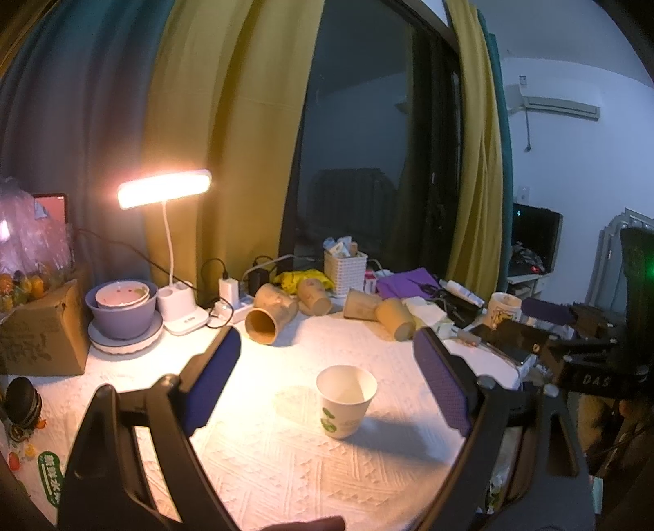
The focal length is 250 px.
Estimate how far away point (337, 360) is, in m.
0.42
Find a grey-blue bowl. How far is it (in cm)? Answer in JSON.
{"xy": [117, 323], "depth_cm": 31.3}
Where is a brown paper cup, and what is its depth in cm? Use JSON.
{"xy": [391, 312], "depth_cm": 50.4}
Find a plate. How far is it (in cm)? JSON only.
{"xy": [117, 347], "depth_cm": 30.4}
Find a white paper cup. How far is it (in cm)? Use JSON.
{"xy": [346, 388], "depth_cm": 29.4}
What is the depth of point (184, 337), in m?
0.43
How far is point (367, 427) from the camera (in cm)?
27.8
